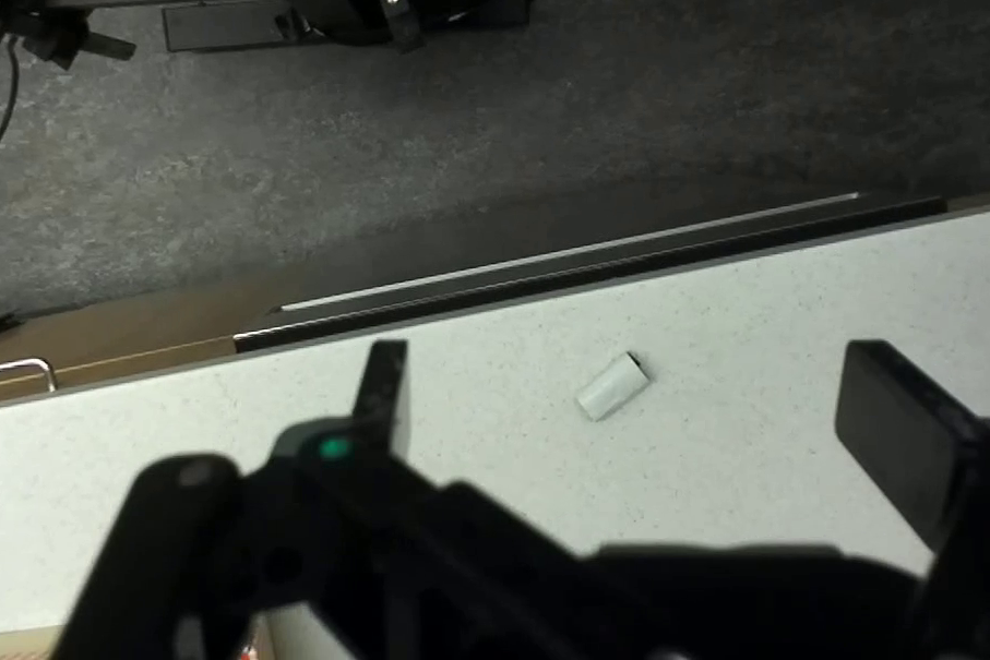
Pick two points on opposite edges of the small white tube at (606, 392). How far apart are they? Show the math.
Physical size ~ 5.3 cm
Endpoints: (585, 412), (639, 365)
Size in the image = sqrt((639 - 585)**2 + (412 - 365)**2) = 72 px
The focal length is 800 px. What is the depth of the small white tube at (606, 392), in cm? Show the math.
Distance = focal length * physical size / size in the image = 800 * 5.3 / 72 = 58.9 cm
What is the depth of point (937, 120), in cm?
150.2
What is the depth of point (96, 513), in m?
0.630
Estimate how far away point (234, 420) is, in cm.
61.9
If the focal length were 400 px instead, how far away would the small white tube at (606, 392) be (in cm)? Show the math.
Distance = focal length * physical size / size in the image = 400 * 5.3 / 72 = 29.4 cm
